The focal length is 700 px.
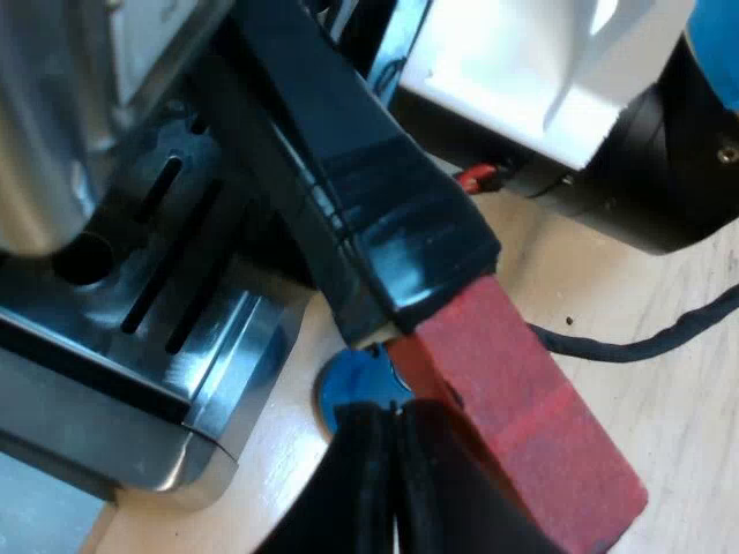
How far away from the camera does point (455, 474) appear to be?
89 millimetres

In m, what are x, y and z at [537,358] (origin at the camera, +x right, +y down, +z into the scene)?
(0.027, 0.011, 0.121)

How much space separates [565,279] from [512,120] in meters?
0.213

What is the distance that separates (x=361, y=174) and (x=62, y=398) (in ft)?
0.482

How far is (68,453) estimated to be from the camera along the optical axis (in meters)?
0.220

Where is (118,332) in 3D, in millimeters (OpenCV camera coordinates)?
(-85, 12, 230)

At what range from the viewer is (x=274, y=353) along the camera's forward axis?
0.265 metres

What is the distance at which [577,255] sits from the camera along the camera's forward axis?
1.189ft

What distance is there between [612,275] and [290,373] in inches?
6.97

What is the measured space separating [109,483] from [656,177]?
18.7 centimetres

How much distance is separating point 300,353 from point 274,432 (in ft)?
0.117

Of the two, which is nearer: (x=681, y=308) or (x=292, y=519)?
(x=292, y=519)

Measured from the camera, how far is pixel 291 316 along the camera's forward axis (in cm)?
27.4

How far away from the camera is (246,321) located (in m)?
0.245

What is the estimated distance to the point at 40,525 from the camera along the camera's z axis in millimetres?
212

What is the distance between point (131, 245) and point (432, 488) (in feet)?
0.604

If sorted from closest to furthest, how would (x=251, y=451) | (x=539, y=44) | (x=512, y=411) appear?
(x=512, y=411)
(x=539, y=44)
(x=251, y=451)

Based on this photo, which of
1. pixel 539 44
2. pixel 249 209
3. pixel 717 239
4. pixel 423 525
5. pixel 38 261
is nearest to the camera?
pixel 423 525

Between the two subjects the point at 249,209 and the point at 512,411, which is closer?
the point at 512,411

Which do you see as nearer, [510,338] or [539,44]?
[510,338]

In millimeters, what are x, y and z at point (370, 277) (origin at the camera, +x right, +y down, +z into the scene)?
(-1, -3, 117)

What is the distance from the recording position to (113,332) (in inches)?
9.05

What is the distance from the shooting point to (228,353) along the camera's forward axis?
0.240 metres
